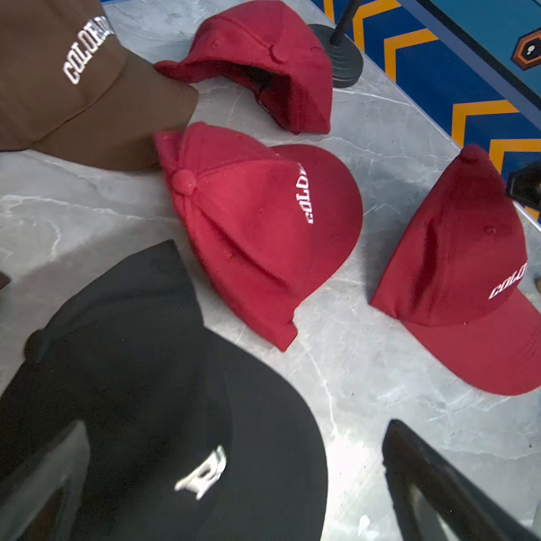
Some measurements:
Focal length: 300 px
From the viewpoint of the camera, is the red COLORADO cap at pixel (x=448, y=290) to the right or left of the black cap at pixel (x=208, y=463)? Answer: right
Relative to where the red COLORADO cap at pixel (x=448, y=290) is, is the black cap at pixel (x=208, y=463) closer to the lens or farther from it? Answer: closer
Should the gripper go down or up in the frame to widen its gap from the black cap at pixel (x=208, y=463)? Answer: up
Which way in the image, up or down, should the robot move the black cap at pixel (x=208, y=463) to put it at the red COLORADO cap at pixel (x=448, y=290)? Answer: up
